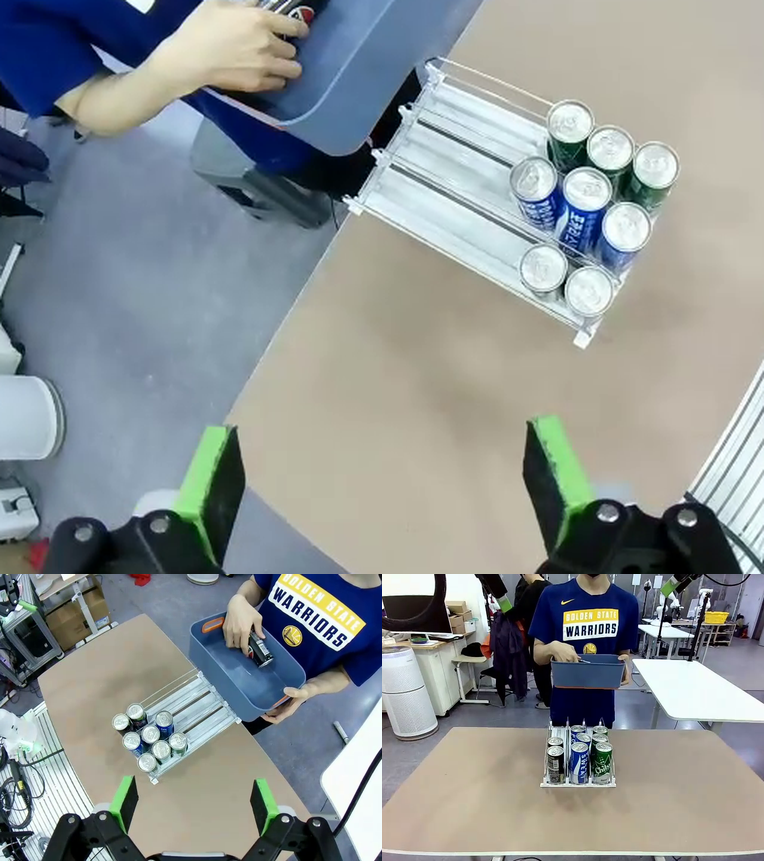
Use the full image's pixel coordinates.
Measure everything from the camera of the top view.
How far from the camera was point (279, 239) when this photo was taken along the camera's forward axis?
1.824 m

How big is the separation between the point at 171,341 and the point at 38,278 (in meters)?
0.977

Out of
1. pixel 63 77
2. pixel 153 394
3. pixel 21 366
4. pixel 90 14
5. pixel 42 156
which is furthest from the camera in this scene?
pixel 21 366

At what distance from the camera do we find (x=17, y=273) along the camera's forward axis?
2.322 m

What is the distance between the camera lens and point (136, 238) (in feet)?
6.737

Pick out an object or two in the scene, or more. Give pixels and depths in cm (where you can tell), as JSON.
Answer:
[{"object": "bin", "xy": [353, 38]}, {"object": "desk", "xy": [399, 395], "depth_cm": 70.9}, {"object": "lanes", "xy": [457, 142], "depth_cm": 72.2}]

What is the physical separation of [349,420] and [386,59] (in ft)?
1.555

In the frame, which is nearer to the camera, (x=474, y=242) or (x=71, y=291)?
(x=474, y=242)

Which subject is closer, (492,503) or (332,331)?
(492,503)

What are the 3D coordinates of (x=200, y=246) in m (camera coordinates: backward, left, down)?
(-1.936, 0.680, -0.150)

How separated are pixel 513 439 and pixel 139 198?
195.1cm

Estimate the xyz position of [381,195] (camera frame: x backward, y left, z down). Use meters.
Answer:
(-0.749, 0.001, -0.129)

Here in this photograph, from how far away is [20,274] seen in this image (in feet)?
7.565

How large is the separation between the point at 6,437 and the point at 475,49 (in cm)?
214.2

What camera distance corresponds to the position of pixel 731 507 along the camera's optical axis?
25.29 inches

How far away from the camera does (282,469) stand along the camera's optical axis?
75.1 centimetres

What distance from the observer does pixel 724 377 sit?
56.9 centimetres

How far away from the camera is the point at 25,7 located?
415 millimetres
